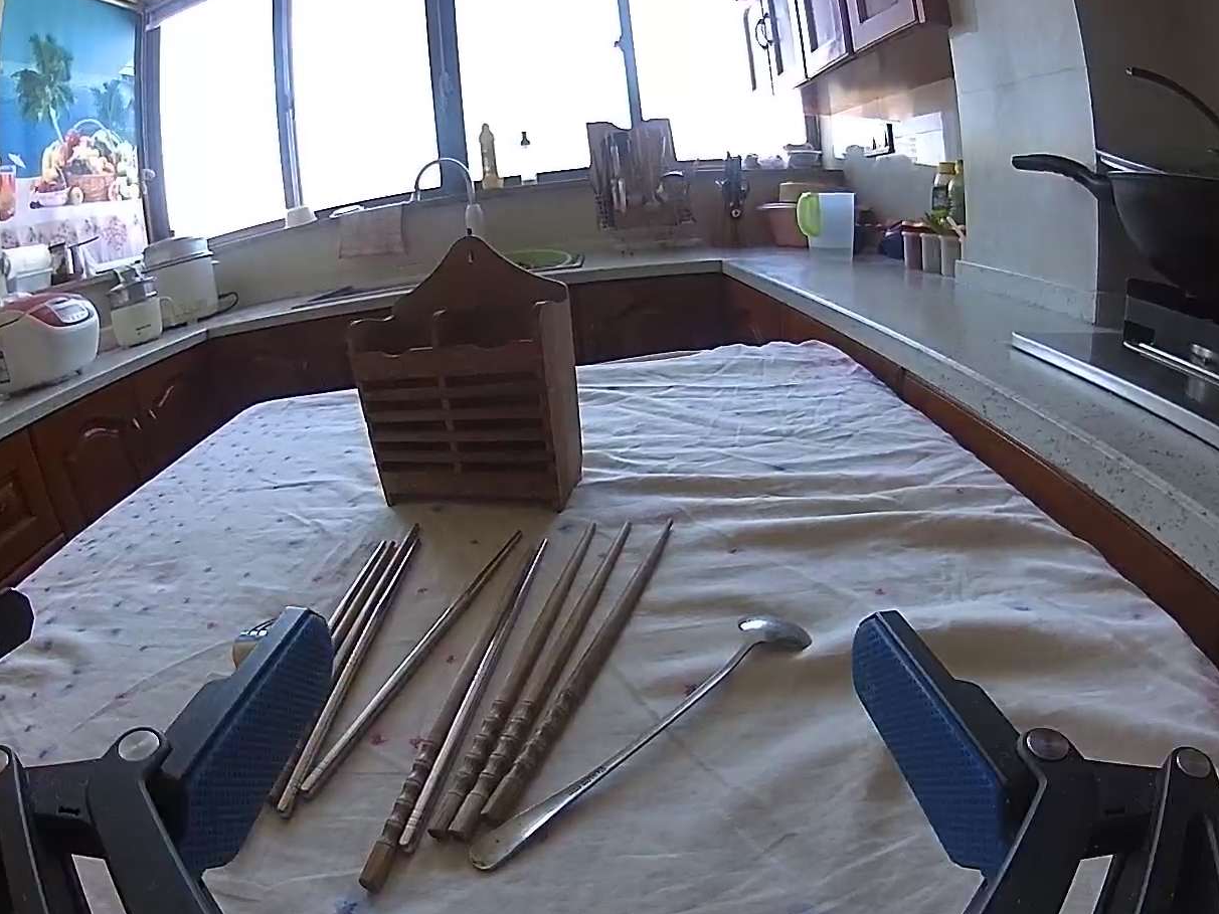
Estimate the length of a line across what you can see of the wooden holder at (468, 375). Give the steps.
Real span ≈ 18.8 cm
Edge pixels: (453, 247), (473, 499)
Span in the image = √((473 - 453)² + (499 - 247)²) = 253 px
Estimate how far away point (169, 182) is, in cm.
202.4
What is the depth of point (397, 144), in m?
2.044
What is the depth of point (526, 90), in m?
1.976
